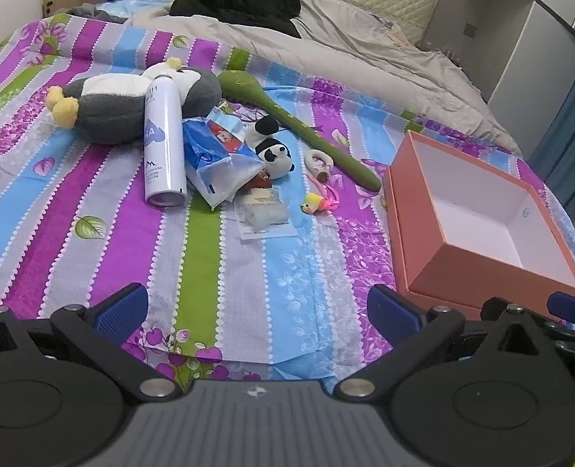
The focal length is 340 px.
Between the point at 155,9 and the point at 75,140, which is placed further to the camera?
the point at 155,9

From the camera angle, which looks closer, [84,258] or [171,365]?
[171,365]

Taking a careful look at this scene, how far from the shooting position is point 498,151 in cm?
86.4

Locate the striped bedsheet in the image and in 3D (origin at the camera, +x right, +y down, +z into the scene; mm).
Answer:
(214,268), at (-87, 43, 402)

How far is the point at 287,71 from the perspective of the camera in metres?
0.770

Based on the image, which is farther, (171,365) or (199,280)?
(199,280)

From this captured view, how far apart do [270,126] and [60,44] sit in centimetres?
65.3

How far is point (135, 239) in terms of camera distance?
0.386 m

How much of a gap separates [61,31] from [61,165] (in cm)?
52.4

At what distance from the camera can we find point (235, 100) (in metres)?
0.699

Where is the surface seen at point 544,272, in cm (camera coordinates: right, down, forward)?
(49.7, 8.6, 50.7)

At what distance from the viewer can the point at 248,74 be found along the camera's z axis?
72.4 centimetres

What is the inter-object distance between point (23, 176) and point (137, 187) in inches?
7.71

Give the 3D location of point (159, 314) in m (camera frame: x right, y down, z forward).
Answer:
(-0.134, 0.088, 0.333)

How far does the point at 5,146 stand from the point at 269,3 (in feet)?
3.145

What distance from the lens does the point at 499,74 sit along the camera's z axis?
167.3cm

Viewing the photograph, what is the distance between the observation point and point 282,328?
1.215 feet

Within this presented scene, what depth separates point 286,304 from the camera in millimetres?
395
